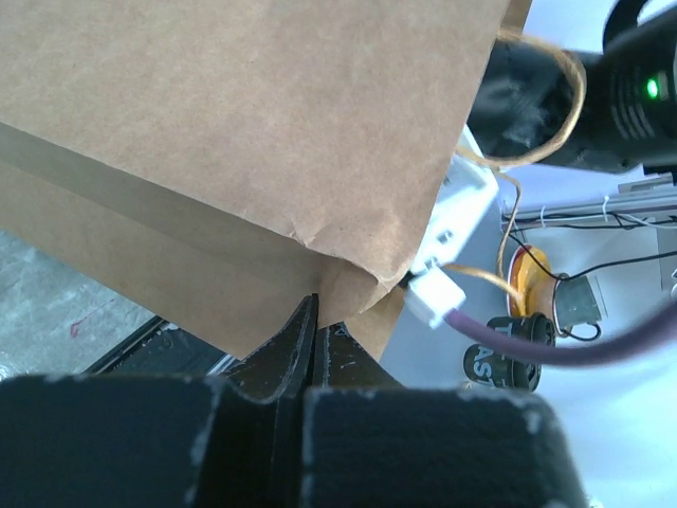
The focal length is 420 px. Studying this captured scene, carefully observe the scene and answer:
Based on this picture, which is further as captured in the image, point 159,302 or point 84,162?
point 159,302

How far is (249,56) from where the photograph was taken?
144 millimetres

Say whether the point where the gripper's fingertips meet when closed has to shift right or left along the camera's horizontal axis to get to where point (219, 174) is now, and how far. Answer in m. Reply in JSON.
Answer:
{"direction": "left", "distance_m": 0.031}

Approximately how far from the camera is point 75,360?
12.48 inches

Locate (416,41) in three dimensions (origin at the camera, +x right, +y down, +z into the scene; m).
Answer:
(0.027, -0.073, 0.140)

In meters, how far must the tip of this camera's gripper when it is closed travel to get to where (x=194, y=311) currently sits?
0.055

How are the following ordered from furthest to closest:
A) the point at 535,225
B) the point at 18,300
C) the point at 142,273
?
the point at 535,225, the point at 18,300, the point at 142,273

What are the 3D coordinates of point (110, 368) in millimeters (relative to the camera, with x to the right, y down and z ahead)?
(-184, 91, 333)

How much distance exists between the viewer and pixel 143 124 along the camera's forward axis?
5.48 inches

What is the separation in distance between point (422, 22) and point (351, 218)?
7.6 centimetres

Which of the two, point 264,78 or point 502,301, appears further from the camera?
point 502,301

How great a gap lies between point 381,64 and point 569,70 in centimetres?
10.1

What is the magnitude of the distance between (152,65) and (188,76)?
16 millimetres

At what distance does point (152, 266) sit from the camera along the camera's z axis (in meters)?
0.162

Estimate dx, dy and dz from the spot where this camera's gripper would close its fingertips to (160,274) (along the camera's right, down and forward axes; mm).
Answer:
(-64, -11, 14)

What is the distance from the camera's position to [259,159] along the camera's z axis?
0.131 m

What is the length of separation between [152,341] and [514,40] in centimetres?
34.2

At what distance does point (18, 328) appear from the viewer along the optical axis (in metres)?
0.293

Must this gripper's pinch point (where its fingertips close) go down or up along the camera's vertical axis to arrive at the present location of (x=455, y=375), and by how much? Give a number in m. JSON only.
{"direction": "down", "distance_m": 0.184}

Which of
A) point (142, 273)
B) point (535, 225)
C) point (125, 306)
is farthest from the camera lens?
point (535, 225)

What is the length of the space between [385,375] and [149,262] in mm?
118

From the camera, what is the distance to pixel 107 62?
0.151m

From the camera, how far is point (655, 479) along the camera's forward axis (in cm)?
88.3

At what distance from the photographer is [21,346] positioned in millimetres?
294

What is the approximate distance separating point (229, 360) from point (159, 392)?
0.391 metres

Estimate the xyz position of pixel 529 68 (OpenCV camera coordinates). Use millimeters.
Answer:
(88, -86, 187)

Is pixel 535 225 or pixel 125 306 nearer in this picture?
pixel 125 306
